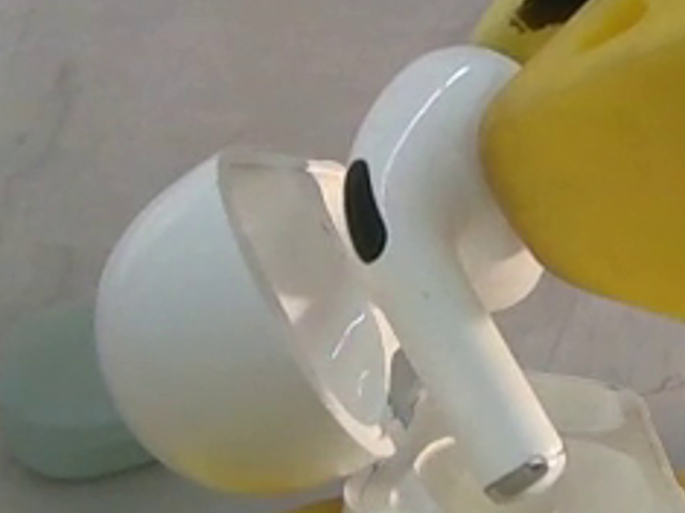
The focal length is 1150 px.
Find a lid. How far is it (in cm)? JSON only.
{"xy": [240, 336], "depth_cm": 6.1}
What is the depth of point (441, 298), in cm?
7.5
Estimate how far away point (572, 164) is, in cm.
7.4
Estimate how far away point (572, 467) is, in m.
0.071
